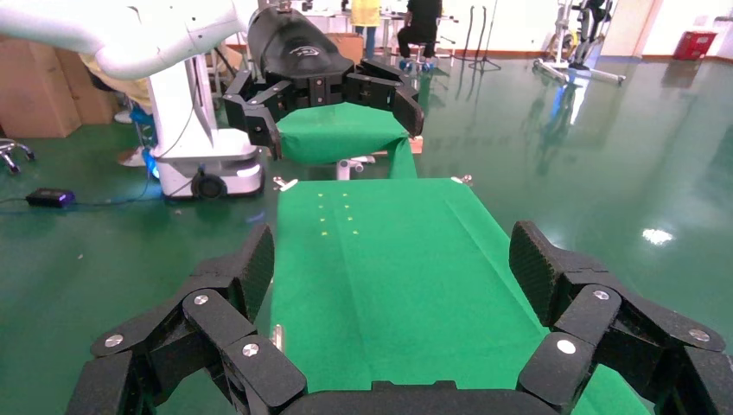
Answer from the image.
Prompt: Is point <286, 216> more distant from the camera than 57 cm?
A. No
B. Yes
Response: B. Yes

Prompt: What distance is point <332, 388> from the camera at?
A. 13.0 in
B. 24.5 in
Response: B. 24.5 in

